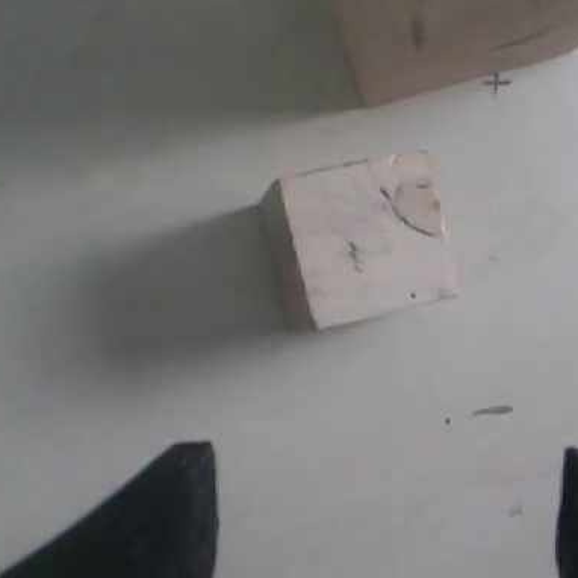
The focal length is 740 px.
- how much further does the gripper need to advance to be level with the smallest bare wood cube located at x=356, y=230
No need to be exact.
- 3 inches
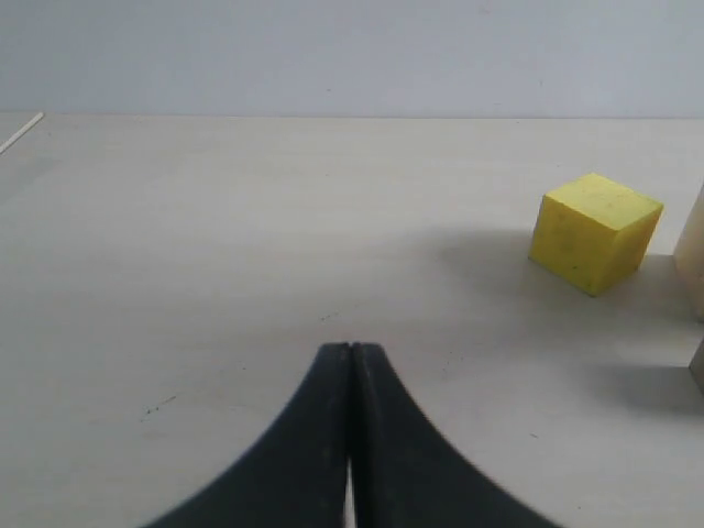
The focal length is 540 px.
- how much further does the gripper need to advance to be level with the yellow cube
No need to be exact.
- 10 inches
